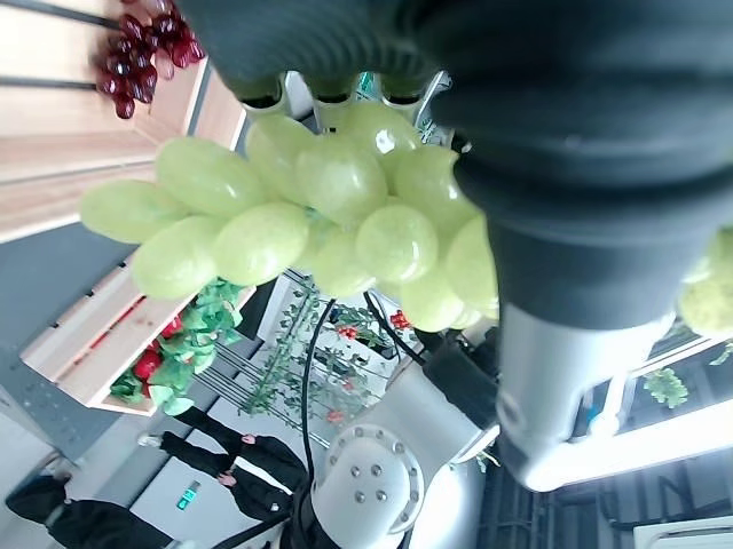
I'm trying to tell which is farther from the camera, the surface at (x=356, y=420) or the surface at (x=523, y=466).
surface at (x=356, y=420)
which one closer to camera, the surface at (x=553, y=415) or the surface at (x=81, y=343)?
surface at (x=553, y=415)
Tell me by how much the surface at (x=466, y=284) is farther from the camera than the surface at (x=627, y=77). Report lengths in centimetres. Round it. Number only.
5
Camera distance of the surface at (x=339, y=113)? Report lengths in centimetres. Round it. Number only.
12
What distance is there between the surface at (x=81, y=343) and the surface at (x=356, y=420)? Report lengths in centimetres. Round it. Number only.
49
